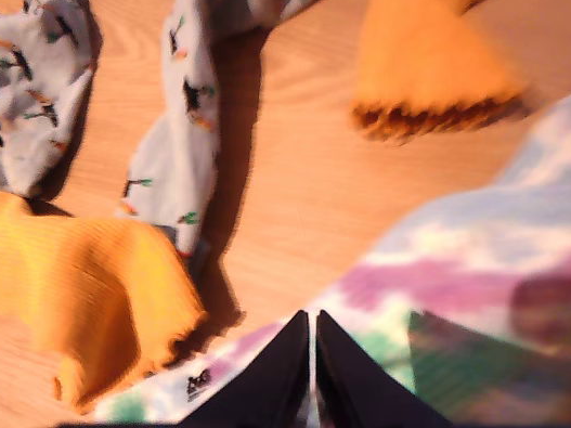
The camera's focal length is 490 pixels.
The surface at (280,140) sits 27.3 centimeters from the camera.
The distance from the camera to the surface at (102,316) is 22.2 centimeters.
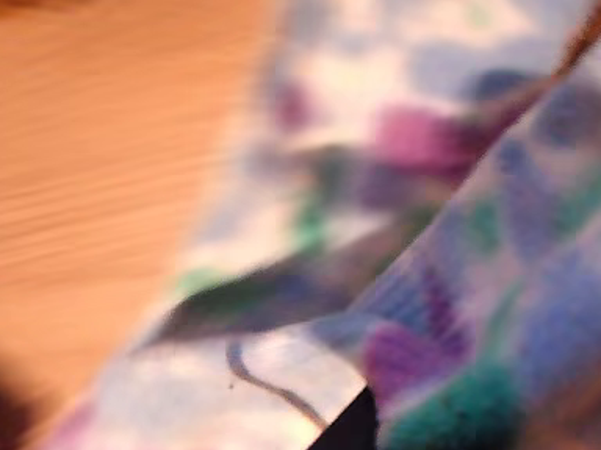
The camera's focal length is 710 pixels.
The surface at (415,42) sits 16.3 centimeters from the camera.
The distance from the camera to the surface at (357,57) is 17.0 centimeters.
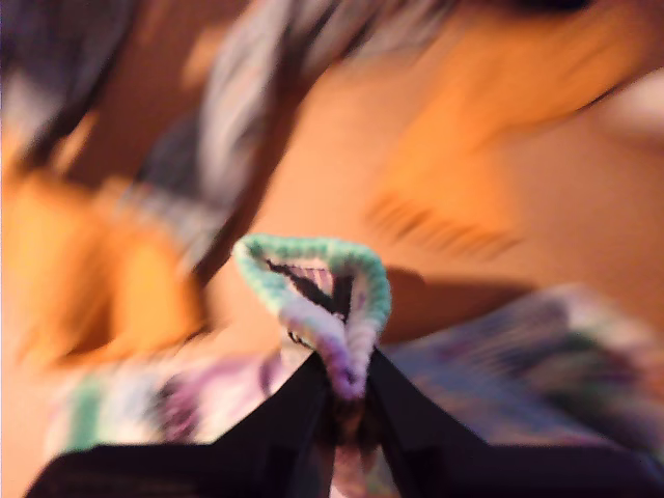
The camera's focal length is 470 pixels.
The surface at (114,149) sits 27.7 centimeters from the camera.
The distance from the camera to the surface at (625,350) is 27.0 centimeters.
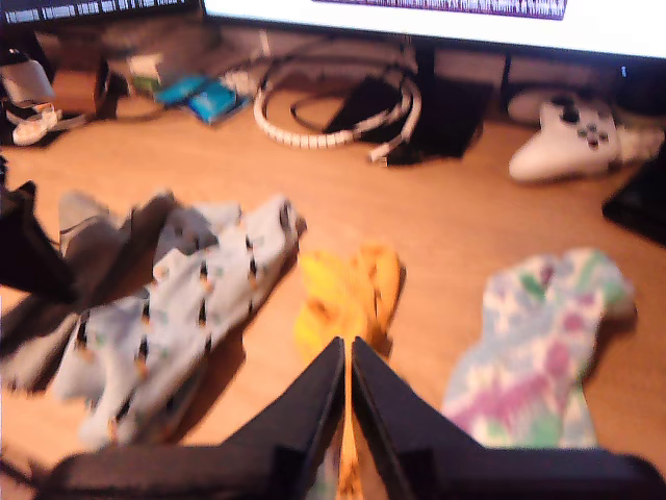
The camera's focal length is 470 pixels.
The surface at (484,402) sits 32.1 centimeters from the camera.
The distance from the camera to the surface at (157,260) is 43.0 centimeters.
